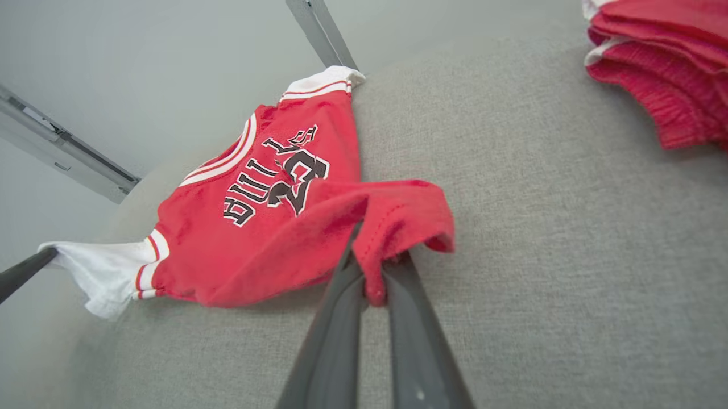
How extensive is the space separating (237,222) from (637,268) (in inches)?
11.10

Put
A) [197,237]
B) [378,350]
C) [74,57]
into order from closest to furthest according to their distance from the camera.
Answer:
[378,350] → [197,237] → [74,57]

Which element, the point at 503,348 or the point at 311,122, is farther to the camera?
the point at 311,122

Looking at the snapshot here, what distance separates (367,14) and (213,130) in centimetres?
61.3

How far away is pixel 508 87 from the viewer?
9.23 inches

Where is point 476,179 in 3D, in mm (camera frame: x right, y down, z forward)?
(79, -16, 194)

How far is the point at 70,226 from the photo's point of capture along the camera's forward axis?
81.1cm

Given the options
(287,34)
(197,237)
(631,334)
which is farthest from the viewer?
(287,34)

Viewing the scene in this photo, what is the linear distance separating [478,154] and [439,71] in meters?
0.141

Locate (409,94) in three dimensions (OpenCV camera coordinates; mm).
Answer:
(50, -115, 296)

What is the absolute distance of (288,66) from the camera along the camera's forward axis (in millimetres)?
714

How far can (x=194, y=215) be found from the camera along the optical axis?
31.4 centimetres

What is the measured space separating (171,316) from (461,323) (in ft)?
0.879

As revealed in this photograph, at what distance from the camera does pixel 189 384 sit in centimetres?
21.6

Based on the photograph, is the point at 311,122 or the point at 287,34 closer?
the point at 311,122

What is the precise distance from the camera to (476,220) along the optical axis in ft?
0.584

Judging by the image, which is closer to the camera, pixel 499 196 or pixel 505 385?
pixel 505 385

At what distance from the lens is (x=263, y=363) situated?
194 mm

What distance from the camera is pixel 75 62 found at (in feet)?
2.495

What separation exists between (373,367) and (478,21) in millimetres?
671

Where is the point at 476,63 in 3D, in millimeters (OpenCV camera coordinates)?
(114, -140, 279)

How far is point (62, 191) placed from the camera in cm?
80.4

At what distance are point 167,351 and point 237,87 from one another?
28.53 inches
